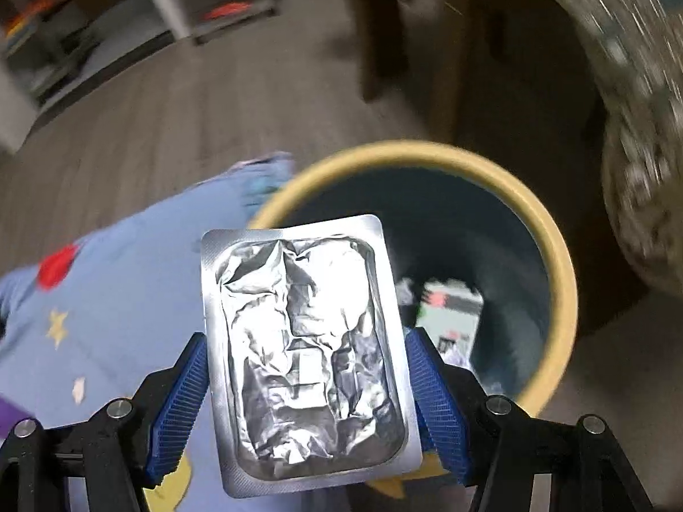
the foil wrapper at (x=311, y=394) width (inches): 2.5
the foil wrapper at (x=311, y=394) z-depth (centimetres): 10.1
